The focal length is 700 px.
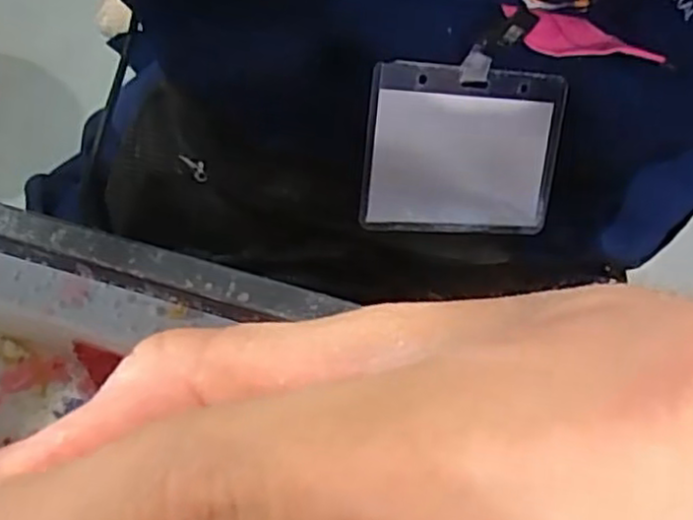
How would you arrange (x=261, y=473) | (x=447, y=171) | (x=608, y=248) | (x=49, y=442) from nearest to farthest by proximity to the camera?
(x=261, y=473)
(x=49, y=442)
(x=447, y=171)
(x=608, y=248)

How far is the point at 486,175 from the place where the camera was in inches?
14.25

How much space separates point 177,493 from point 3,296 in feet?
0.97

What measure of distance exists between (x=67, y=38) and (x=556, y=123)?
1329mm

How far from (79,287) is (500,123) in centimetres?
22.0

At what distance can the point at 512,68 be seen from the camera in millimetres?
347

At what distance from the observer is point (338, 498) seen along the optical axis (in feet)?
0.18

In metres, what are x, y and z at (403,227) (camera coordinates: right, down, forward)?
(0.029, -0.016, 0.359)

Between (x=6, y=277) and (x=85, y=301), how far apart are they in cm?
4.1

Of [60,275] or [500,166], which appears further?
[500,166]

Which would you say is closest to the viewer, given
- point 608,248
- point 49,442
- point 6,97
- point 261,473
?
point 261,473

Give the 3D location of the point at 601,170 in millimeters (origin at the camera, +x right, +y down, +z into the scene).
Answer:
(139, -49, 382)

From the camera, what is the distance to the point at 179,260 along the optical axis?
0.28 meters

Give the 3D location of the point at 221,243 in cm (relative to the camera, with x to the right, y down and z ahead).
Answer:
(-6.7, -0.9, 37.5)

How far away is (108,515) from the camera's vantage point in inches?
2.38

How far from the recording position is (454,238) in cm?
36.5

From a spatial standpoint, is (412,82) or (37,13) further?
(37,13)

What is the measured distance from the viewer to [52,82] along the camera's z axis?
1421 mm

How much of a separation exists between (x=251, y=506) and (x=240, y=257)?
259mm

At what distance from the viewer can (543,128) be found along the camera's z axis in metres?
0.36

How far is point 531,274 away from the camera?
0.38m

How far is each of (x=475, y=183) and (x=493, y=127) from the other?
30 millimetres

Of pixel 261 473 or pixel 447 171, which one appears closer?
pixel 261 473
